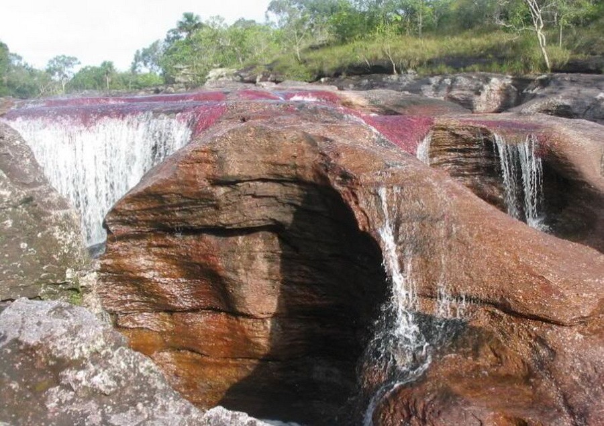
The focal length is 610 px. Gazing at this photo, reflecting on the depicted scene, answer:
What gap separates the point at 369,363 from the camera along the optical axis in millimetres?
4805

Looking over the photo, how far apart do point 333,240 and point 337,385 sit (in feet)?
5.39

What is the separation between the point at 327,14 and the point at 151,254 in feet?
163

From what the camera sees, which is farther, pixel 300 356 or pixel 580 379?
pixel 300 356

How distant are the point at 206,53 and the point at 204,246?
4213 centimetres

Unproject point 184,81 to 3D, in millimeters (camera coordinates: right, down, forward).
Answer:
(-8434, -9395, 43750)

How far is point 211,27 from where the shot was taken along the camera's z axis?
4541 centimetres

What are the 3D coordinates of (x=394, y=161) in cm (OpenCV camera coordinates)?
(78, -44, 518)

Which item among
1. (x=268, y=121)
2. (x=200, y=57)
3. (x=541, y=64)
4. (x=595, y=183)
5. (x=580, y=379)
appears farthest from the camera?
(x=200, y=57)

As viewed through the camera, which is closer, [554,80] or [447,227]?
[447,227]

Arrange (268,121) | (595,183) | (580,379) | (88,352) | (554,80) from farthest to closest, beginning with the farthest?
(554,80)
(595,183)
(268,121)
(580,379)
(88,352)

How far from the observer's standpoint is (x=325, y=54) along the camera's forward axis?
32688 mm

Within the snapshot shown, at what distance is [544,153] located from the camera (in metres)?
8.16

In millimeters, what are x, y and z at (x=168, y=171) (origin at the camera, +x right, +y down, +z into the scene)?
(-1255, -387, 5727)

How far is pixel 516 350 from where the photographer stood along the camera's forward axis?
4305 mm

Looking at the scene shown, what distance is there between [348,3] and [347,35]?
2.63m

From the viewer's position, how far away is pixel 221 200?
227 inches

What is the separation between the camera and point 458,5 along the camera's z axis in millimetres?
31516

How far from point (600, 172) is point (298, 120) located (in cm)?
428

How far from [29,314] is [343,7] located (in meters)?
35.0

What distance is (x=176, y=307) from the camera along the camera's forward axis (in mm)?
6242

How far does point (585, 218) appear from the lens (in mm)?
7625

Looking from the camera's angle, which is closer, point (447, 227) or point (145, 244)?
point (447, 227)
